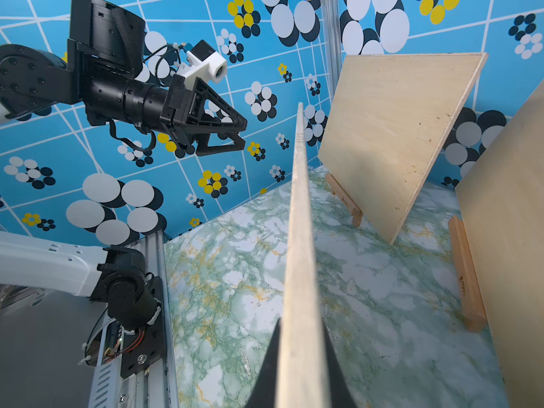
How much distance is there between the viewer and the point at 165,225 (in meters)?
0.732

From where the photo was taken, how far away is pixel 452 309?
34.3 centimetres

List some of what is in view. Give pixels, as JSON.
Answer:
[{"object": "plywood board", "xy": [299, 247]}]

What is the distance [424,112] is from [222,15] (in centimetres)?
55.5

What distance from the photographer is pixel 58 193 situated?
23.54 inches

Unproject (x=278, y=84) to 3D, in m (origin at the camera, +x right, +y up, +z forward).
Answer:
(0.025, 0.357, 0.721)

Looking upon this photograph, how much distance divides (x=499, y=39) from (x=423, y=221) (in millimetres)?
354

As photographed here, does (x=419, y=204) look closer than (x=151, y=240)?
Yes

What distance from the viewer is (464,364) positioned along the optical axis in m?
0.287

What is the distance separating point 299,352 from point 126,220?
0.748 m

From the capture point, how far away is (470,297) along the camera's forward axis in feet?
0.972

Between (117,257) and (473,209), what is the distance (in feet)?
2.112

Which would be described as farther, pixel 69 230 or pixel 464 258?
pixel 69 230

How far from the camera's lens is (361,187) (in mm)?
488

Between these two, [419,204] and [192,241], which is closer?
[419,204]

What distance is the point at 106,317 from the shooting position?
1.631 feet

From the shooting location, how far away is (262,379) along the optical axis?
0.214ft

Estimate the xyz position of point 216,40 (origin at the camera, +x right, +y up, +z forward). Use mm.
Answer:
(-145, 406, 613)
